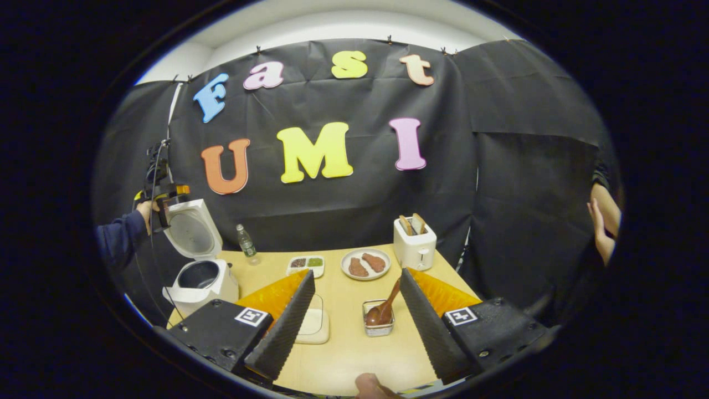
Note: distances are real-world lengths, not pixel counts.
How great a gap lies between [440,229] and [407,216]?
26.1 centimetres

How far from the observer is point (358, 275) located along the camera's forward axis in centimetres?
63.0

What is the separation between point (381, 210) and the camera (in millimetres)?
921

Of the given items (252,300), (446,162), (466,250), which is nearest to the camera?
(252,300)

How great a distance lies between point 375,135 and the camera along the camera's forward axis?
844 mm

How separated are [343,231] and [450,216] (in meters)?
0.659

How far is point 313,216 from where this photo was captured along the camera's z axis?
873 millimetres

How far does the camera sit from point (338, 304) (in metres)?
0.494

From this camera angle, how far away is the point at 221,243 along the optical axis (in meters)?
0.465

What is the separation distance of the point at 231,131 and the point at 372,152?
29.84 inches

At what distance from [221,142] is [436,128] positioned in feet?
3.831

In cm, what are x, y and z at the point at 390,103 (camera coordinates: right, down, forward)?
(17.7, -59.8, 81.1)

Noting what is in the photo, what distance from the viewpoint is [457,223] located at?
1019mm

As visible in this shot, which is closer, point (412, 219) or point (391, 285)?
point (391, 285)

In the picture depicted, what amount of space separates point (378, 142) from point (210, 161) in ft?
2.930

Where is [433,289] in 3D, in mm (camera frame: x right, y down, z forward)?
(53, 68, 102)

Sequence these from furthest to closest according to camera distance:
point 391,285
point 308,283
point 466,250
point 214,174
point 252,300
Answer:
1. point 466,250
2. point 214,174
3. point 391,285
4. point 308,283
5. point 252,300

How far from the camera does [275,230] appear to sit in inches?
33.69

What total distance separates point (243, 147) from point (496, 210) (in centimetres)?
140.2

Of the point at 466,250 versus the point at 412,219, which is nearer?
the point at 412,219

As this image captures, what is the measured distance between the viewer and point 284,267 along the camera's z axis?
69.8cm

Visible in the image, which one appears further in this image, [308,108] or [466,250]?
[466,250]

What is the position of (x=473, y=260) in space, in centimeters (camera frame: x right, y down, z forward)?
(81.3, 46.4, 99.3)
